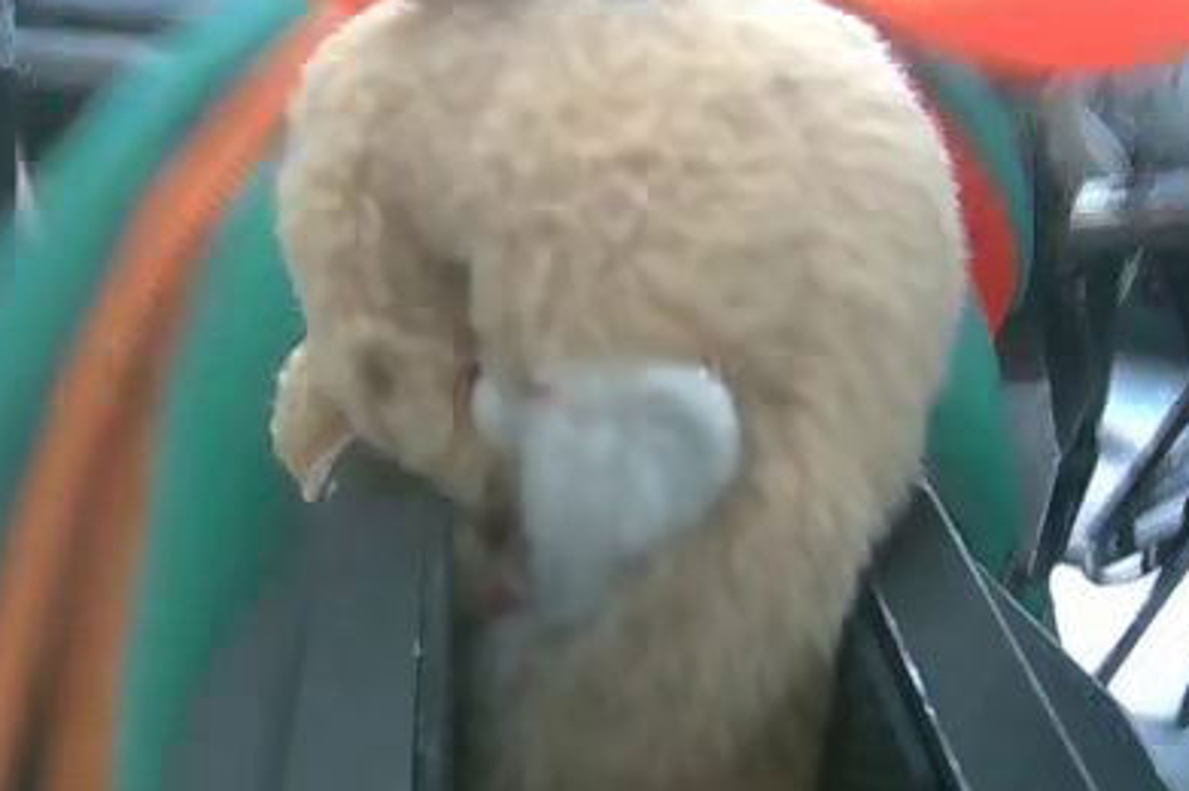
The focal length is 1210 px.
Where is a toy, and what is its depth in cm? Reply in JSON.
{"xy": [637, 299], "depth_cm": 7.0}
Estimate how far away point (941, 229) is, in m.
0.075
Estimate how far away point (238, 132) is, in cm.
11.3
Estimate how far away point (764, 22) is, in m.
0.078
